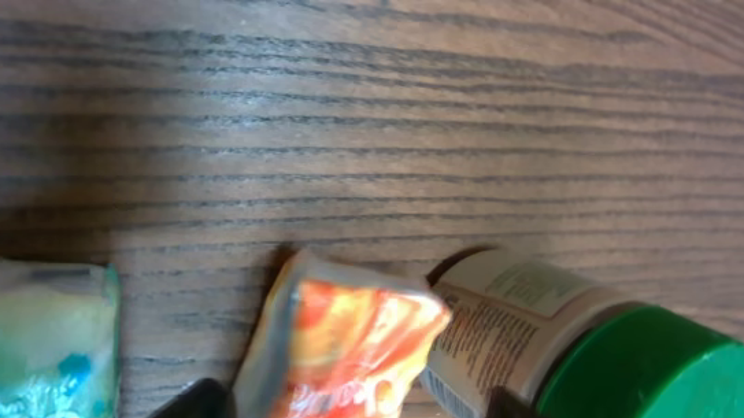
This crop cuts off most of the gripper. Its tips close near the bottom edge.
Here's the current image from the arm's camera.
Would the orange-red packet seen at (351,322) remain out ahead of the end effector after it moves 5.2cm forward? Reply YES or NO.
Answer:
NO.
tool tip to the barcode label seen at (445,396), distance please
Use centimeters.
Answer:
About 6.4cm.
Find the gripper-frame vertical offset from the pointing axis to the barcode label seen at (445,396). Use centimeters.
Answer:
Down 3.8cm.
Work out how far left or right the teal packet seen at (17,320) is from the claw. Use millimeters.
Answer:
Left 69mm.
